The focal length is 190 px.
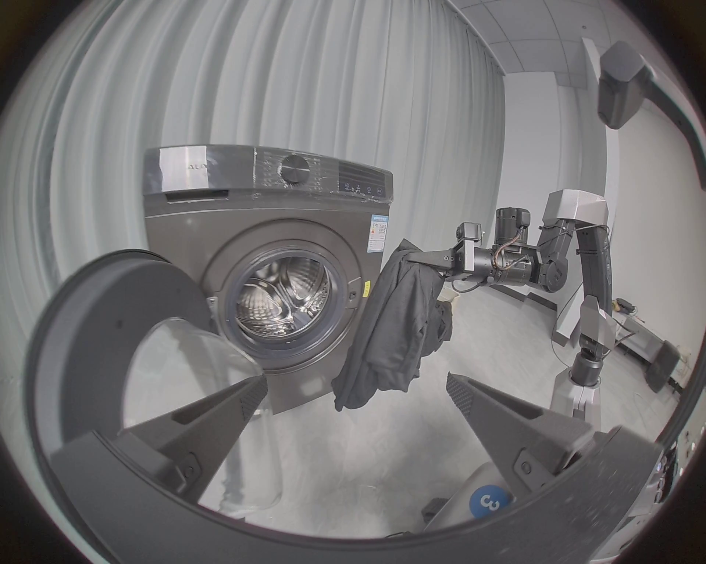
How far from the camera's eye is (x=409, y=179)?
106.4cm

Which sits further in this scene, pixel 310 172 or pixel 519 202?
pixel 519 202

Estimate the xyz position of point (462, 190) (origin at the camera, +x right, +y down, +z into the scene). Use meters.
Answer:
(0.941, -0.780, 1.400)

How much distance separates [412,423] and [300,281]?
0.75 meters

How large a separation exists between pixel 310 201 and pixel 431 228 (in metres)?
1.20

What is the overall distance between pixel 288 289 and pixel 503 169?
2.65 metres

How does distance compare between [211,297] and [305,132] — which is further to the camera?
[305,132]

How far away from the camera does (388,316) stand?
288 millimetres

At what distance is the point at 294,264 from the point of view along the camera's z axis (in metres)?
0.76

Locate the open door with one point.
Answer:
(111, 344)

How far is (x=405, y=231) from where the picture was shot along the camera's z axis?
3.985 ft

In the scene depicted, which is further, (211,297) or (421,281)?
(211,297)

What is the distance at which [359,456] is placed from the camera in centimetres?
50.4

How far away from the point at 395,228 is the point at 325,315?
2.593 ft

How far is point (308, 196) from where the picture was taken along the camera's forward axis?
1.281 feet

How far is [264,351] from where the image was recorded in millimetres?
486

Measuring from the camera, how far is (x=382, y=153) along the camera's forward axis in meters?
0.93

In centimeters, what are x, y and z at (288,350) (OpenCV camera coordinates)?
(-18.9, 20.5, 53.4)
